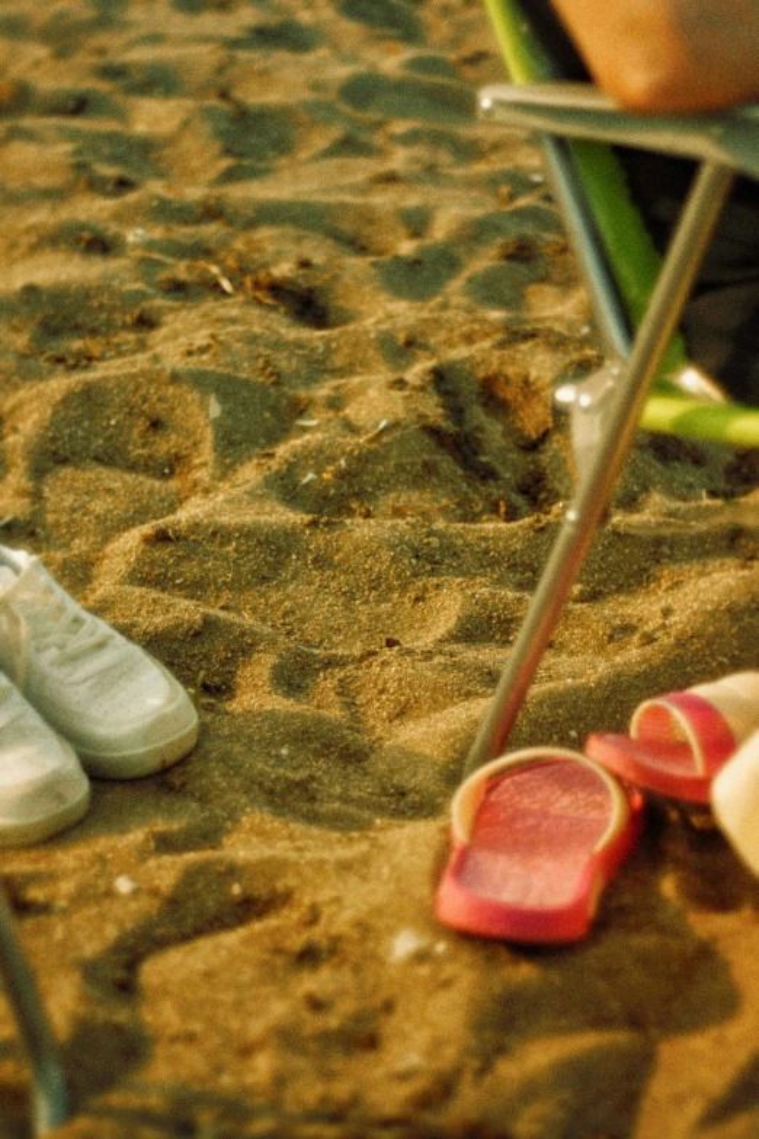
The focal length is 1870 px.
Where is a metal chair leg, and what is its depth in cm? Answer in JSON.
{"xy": [604, 458], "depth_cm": 119.1}
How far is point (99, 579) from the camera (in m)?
1.59
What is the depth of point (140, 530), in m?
1.63
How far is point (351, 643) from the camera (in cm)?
153.7
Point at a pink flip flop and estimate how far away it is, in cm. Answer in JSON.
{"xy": [535, 845], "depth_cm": 125.5}
